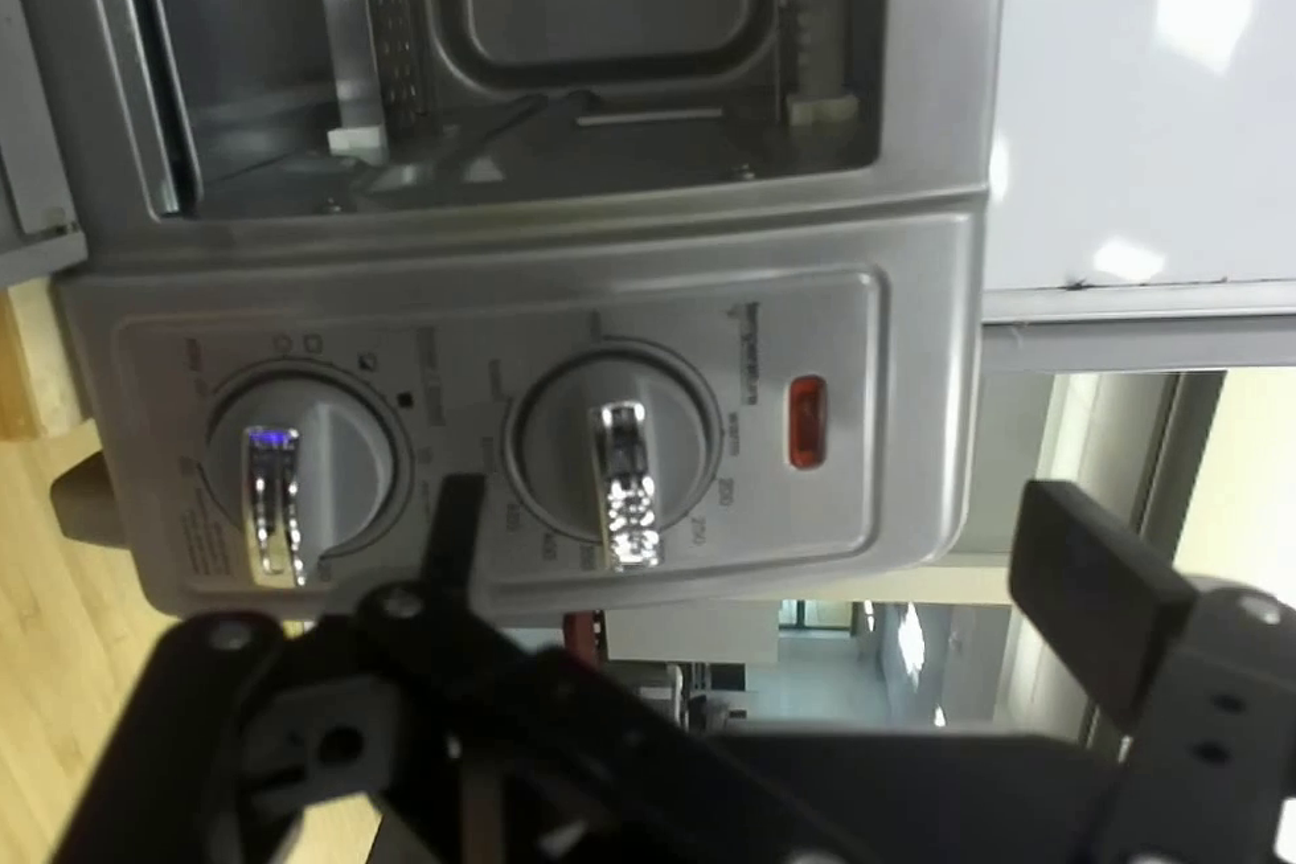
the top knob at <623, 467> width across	4 cm.
